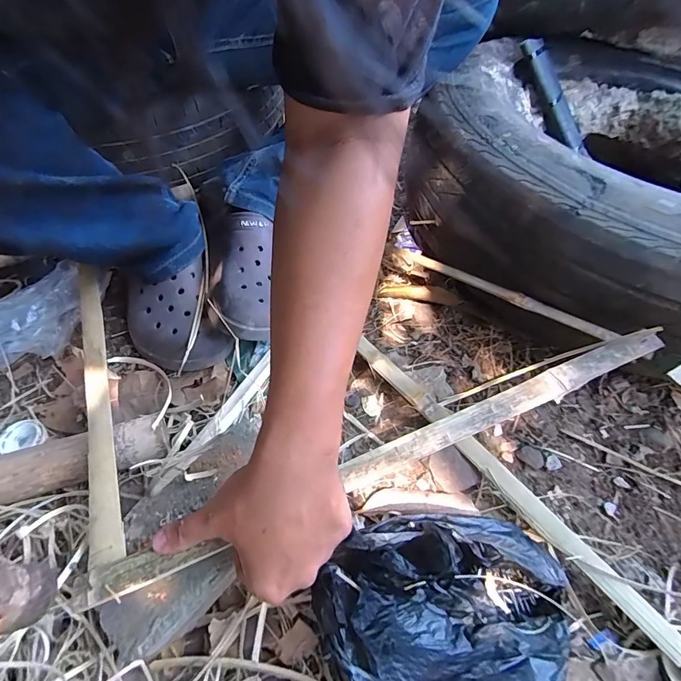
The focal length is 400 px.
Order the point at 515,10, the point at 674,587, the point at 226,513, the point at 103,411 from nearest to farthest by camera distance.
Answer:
1. the point at 226,513
2. the point at 103,411
3. the point at 674,587
4. the point at 515,10

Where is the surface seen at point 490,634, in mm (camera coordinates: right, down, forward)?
(117, 231, 358)

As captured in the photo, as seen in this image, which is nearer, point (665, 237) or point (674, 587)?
point (665, 237)

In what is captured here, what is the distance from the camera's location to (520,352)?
52.4 cm

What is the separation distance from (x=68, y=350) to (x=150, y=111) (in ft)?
1.068

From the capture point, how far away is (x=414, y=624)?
1.159 ft

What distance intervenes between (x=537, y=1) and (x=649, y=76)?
233mm

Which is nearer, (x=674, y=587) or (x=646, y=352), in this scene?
(x=646, y=352)

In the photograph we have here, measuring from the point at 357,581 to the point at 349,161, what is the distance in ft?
1.072

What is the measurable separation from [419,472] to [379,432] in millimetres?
55

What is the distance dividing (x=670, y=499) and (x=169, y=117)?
740mm

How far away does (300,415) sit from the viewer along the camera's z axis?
247 mm

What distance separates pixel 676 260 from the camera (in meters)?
0.363

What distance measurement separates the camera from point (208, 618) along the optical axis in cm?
35.9

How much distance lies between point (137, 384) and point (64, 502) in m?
0.123

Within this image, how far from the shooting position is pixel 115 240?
1.175 ft

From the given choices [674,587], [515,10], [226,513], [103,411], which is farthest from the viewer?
[515,10]

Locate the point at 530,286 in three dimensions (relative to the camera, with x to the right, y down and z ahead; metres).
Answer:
(0.197, -0.059, 0.434)

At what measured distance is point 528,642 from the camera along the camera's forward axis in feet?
1.159

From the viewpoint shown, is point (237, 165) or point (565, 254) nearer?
point (565, 254)

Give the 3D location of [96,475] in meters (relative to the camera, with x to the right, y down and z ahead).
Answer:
(-0.201, 0.109, 0.333)

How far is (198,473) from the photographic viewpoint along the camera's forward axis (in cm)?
34.9

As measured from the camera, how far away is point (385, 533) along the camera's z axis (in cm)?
33.9
